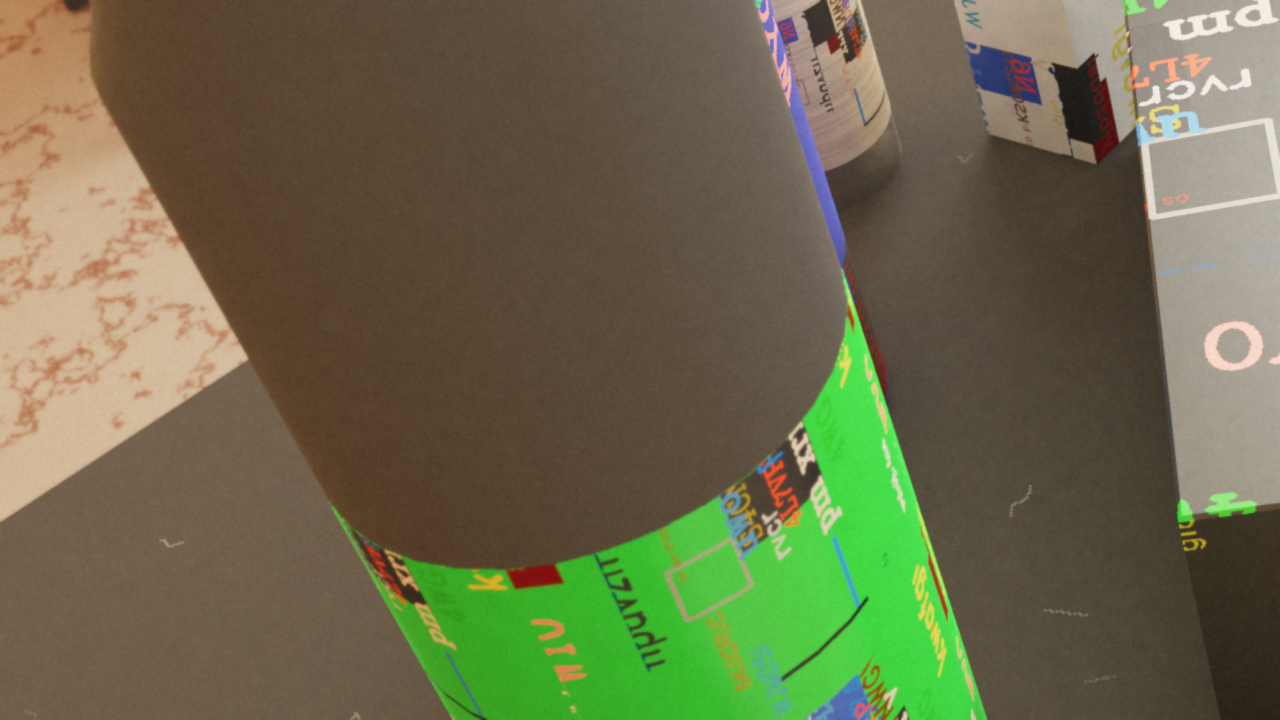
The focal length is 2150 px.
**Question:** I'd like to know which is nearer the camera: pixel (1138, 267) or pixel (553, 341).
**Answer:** I'd say pixel (553, 341).

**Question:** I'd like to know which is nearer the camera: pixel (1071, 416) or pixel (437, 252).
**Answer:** I'd say pixel (437, 252).

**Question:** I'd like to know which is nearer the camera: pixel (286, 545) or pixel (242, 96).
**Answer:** I'd say pixel (242, 96).

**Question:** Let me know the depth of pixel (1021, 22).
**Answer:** 22.3 in from the camera.

